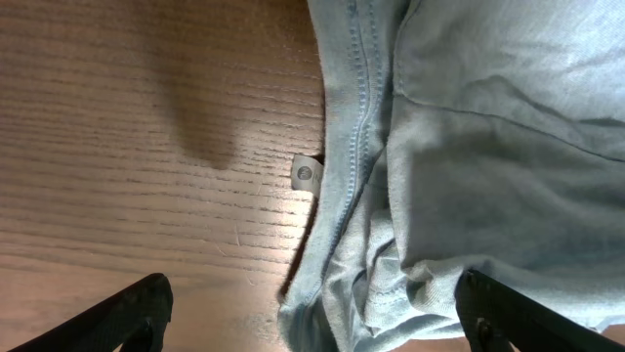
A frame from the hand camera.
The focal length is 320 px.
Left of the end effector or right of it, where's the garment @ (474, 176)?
Right.

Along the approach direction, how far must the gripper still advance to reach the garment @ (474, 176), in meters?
0.043 m.

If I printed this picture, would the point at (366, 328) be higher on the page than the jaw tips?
No.

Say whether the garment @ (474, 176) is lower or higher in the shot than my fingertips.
Higher.

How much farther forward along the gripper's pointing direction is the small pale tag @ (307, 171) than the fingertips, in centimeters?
5.2 cm.

